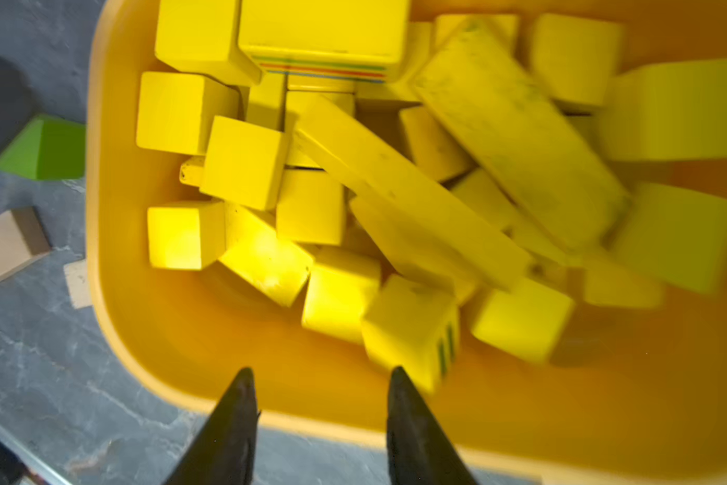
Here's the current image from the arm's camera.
the orange tub @ (x=672, y=405) left/right from fingers	right by 13.0 centimeters
Up/down to aim the gripper at the orange tub @ (x=672, y=405) (camera frame)	down
forward distance from the jaw tips along the tool axis to the orange tub @ (x=672, y=405)	2.1 centimeters
